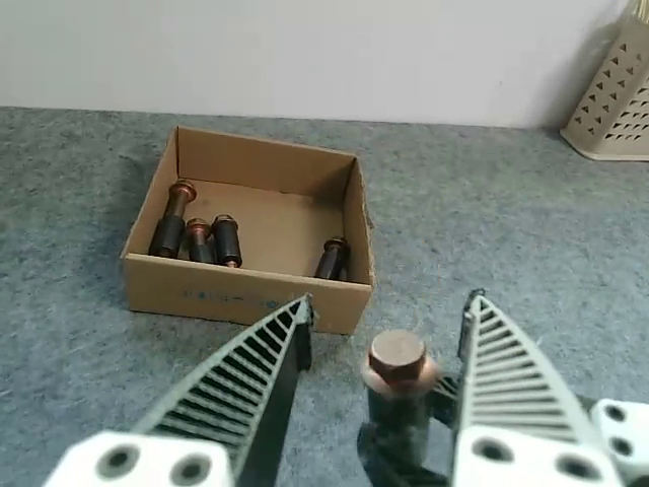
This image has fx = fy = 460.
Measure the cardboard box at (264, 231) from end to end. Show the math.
Actual size ≈ 15.5 cm
Opposite edges: (137, 216), (369, 244)
Apparent size = √((369 - 137)² + (244 - 216)²) = 234 px
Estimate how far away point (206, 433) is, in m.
0.085
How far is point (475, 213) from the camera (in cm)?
45.5
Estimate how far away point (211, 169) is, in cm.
39.4
